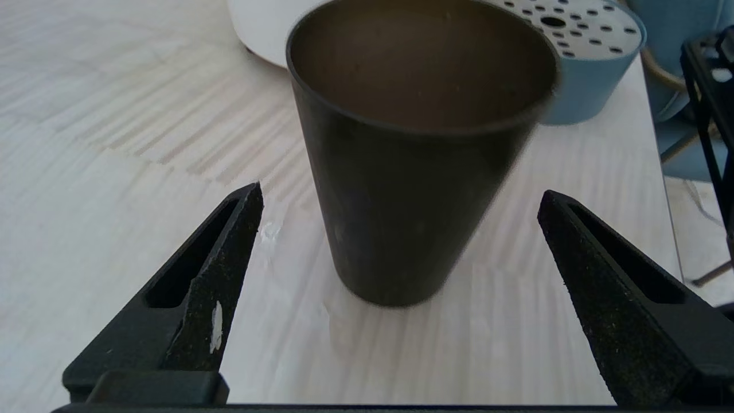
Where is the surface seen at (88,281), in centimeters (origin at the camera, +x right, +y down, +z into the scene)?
(-15.1, 4.0, 19.9)

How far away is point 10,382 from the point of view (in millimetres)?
167

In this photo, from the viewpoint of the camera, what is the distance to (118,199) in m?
0.237

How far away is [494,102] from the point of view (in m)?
0.141

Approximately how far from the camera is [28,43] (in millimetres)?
365

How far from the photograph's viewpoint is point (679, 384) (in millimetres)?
69

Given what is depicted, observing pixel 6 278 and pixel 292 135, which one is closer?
pixel 6 278

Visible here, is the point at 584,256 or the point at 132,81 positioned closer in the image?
the point at 584,256

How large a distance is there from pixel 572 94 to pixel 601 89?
0.023 m

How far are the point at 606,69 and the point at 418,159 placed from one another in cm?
21.8

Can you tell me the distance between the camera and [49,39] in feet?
1.212

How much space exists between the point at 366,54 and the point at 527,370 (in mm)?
157

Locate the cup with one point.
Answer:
(413, 172)

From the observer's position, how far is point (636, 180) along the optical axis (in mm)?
248

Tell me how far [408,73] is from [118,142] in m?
0.233

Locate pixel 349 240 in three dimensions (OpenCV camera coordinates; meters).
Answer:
(-0.007, 0.013, 0.153)

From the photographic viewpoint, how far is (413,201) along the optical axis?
121 millimetres

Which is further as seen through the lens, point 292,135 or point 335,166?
point 292,135
